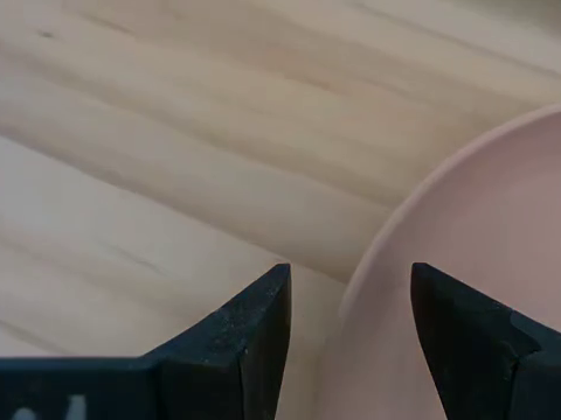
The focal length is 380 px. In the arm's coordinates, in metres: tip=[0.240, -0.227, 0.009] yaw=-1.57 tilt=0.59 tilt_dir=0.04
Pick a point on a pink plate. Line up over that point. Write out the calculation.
Pink plate: at (552, 215)
Going straight down, the gripper lands at: (356, 276)
Error right in the image ≈ 0.061 m
Error up in the image ≈ 0.018 m
Image right, in the arm's axes = (cos(yaw), sin(yaw)) = (cos(-1.57), sin(-1.57)) = (0.001, -1.000)
Image up, in the arm's axes = (-sin(yaw), cos(yaw)) = (1.000, 0.001)
Move = error right × image right + error up × image up = 0.061 × (0.001, -1.000) + 0.018 × (1.000, 0.001) = (0.018, -0.061) m
Target = tip + move = (0.240, -0.227) + (0.018, -0.061) = (0.258, -0.288) m
Distance to move = √(0.018² + (-0.061)²) = 0.064 m
Lined up before the move (within 0.02 m)? 0.064 ≥ 0.02, so no
